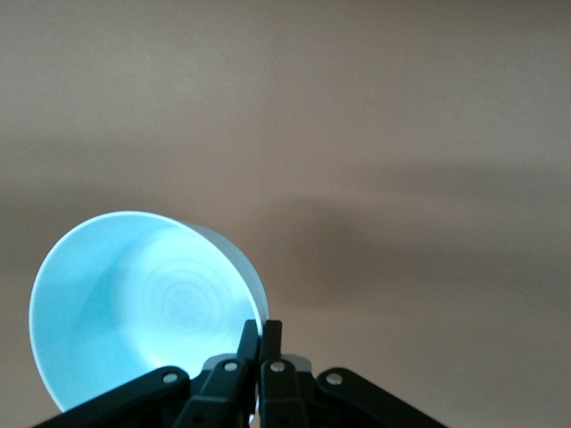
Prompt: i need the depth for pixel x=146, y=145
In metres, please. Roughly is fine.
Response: 0.36m.

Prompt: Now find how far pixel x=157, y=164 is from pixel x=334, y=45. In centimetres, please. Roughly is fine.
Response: 21cm.

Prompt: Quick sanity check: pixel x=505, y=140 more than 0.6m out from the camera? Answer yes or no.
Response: No.

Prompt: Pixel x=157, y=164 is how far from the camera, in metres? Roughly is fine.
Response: 0.37m.

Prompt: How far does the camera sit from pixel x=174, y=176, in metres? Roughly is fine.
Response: 0.37m.

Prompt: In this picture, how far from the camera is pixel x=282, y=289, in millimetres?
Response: 389mm.

